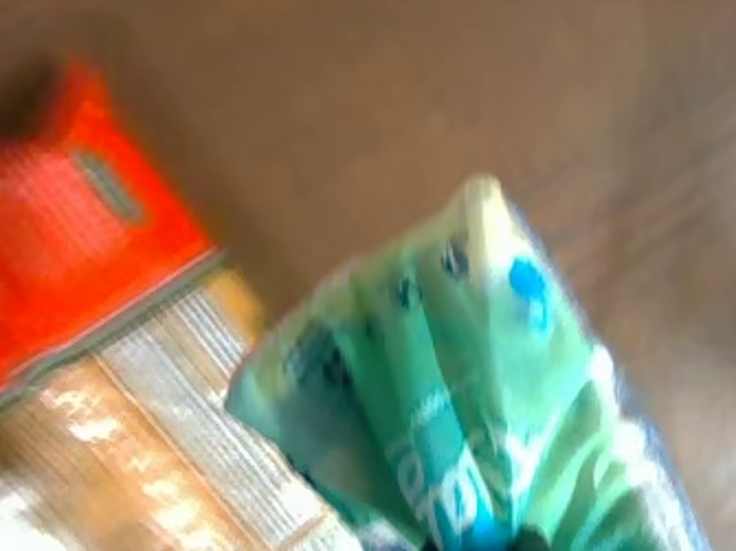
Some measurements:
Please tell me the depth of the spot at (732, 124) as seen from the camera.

26.6 cm.

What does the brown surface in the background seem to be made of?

It looks like wood.

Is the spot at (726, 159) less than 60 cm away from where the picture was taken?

Yes.

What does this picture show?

A blurry close-up shows a green packet with white lettering beside a red and orange-brown packet, over a brown surface.

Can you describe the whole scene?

Two shiny packets are seen up close against a brown surface, and the image is quite blurry. The one in the lower middle and right is green with white lettering and a blue spot near its top corner. The one on the left has a bright red end and an orange-brown and whitish striped section below it.

